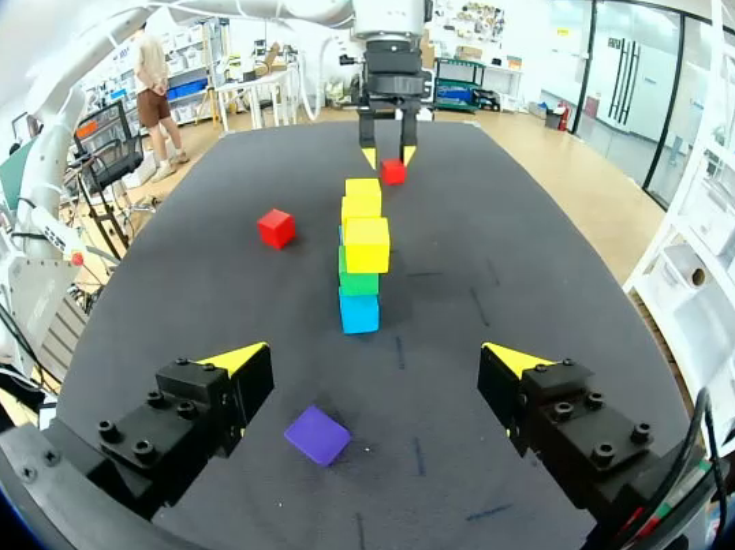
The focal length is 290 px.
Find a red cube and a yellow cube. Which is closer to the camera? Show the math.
Red cube: at (275, 225), depth ≈ 30.5 cm
Yellow cube: at (366, 235), depth ≈ 20.1 cm
Comparison: 20.1 < 30.5
Closer to the camera: yellow cube
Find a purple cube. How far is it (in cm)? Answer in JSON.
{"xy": [314, 433], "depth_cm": 14.8}
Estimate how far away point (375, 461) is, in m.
0.158
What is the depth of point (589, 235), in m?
1.623
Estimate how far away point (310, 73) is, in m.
3.389
